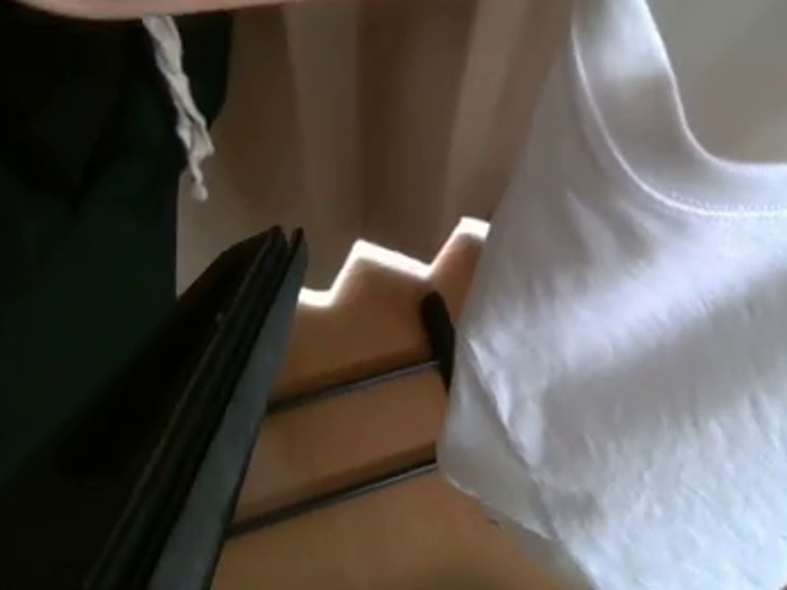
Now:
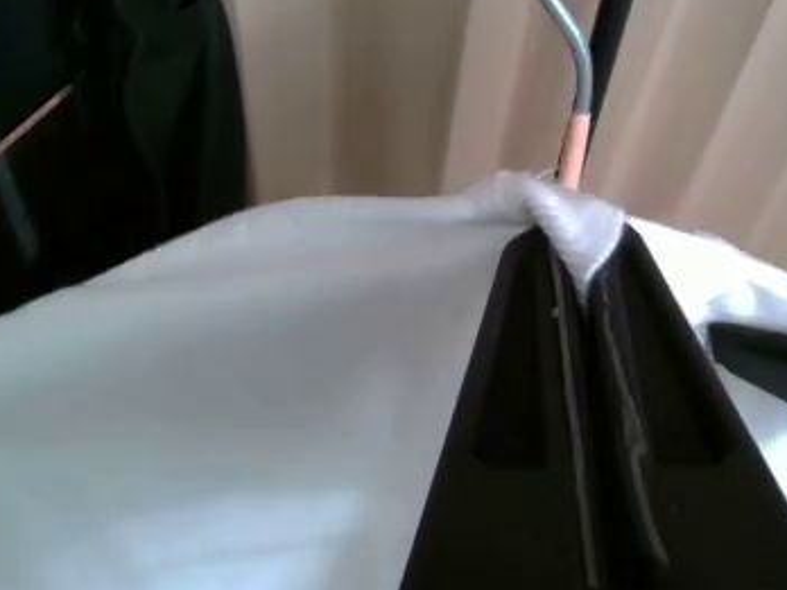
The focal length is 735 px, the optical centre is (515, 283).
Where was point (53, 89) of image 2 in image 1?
out of view
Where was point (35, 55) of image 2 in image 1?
out of view
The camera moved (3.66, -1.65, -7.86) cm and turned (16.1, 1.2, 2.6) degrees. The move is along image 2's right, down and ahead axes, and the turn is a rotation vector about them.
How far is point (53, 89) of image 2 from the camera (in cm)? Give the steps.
Same point in image 1: out of view, so can't triangulate
Depth by eye ≈ 40.0 cm
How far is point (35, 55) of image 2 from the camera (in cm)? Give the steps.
Same point in image 1: out of view, so can't triangulate
Depth by eye ≈ 38.9 cm
